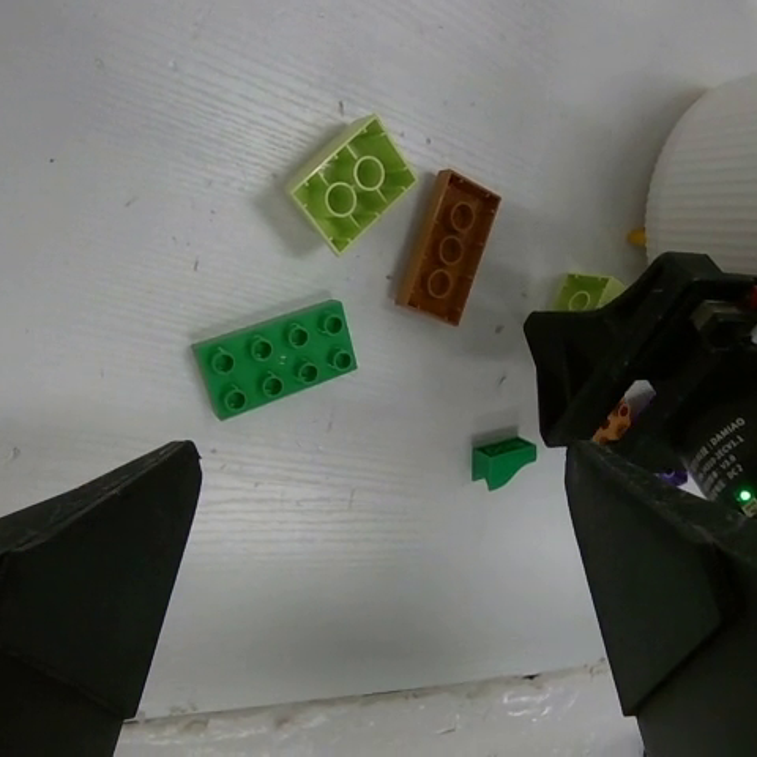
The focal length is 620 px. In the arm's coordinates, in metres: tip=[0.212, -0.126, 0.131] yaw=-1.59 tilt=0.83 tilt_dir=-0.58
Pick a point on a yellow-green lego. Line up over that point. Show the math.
Yellow-green lego: at (357, 177)
Going straight down, the gripper lands at: (244, 375)
Error right in the image ~ 0.049 m
Error up in the image ~ 0.077 m
Image right, in the arm's axes = (cos(yaw), sin(yaw)) = (cos(-1.59), sin(-1.59)) = (-0.019, -1.000)
Image up, in the arm's axes = (-sin(yaw), cos(yaw)) = (1.000, -0.019)
Move = error right * image right + error up * image up = 0.049 * (-0.019, -1.000) + 0.077 * (1.000, -0.019) = (0.076, -0.050) m
Goal = tip + move = (0.212, -0.126) + (0.076, -0.050) = (0.288, -0.176) m
Distance to move = sqrt(0.076**2 + (-0.050)**2) = 0.091 m
Lined up before moving (within 0.02 m)? 0.091 >= 0.02, so no
